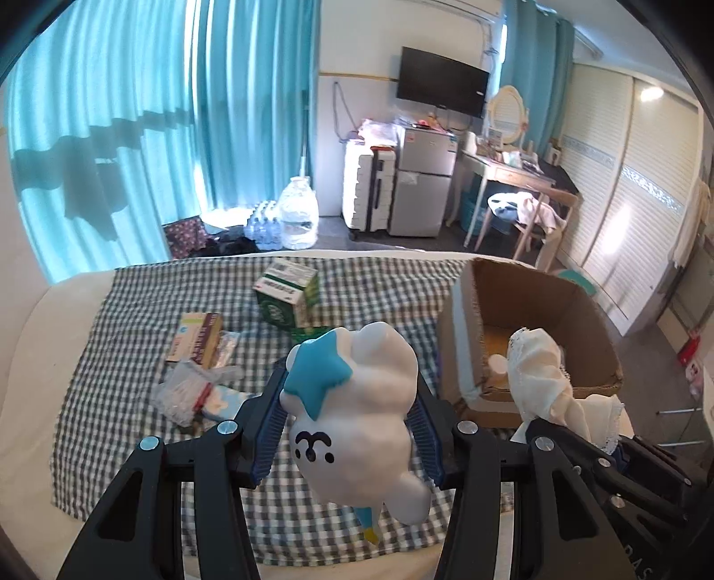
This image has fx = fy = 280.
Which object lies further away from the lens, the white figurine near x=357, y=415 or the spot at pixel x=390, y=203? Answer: spot at pixel x=390, y=203
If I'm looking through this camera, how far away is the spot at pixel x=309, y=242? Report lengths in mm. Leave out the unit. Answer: 1744
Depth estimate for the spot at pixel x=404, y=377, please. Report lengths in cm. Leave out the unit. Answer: 8.0
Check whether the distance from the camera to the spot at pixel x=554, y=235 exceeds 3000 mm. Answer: Nope.
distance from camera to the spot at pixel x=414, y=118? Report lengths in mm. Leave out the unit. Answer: 1643
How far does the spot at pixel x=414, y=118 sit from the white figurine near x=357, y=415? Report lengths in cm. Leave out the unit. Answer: 217.1
